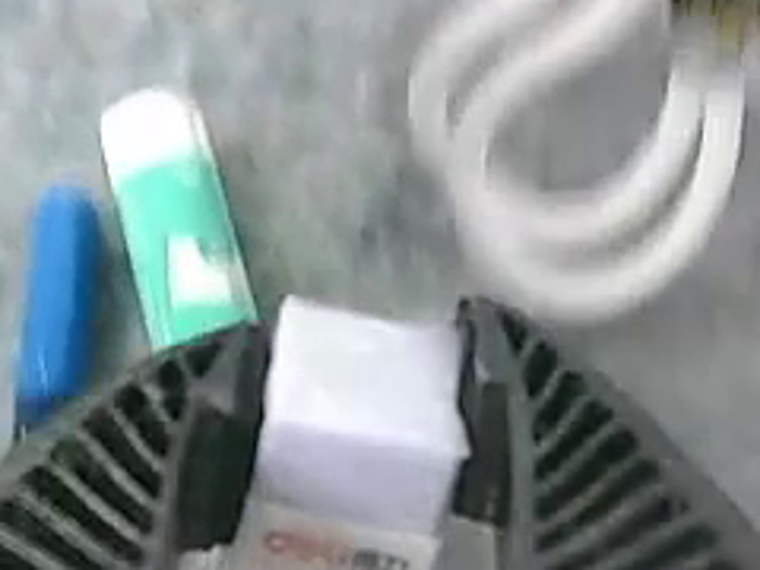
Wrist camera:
### Which direction, left or right, must x grow across the image so that the small white eraser at pixel 365,441 gets a larger x than the blue pen at pixel 64,273?
right

### A guess about which side of the small white eraser at pixel 365,441 the blue pen at pixel 64,273 is on turned out incorrect. Which side was guessed, right or left?
right

### To drag the green marker at pixel 175,226 toward the middle of the image, which side of it do you hold, left or right?
right

